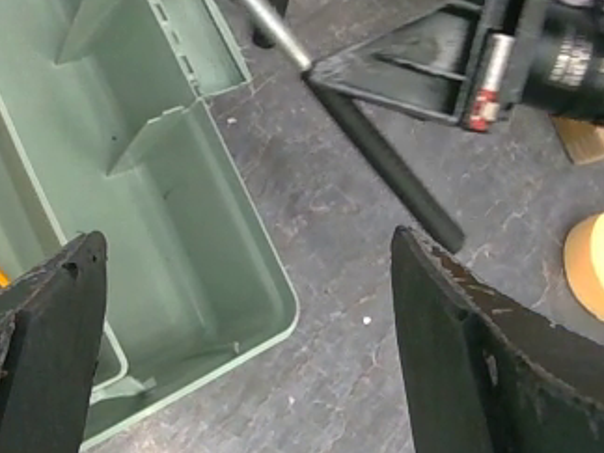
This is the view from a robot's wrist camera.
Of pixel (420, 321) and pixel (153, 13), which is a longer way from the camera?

I think pixel (153, 13).

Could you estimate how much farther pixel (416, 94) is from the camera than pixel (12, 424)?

294 mm.

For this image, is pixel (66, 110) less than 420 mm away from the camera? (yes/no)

No

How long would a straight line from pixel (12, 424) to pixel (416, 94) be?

Roughly 324 mm in a straight line.

